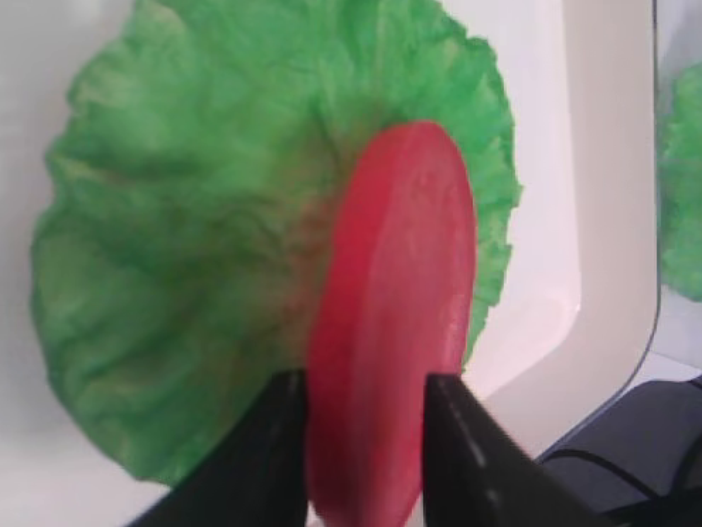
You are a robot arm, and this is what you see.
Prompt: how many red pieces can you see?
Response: There is one red piece.

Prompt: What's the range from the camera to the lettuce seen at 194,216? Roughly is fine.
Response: 13 centimeters

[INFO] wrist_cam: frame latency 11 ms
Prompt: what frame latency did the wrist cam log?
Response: The logged frame latency is 11 ms.

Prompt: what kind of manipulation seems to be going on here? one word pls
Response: Grasping

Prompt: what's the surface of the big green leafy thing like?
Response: wrinkled, with ruffled edges

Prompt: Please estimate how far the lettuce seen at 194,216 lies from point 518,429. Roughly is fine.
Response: 15 centimeters

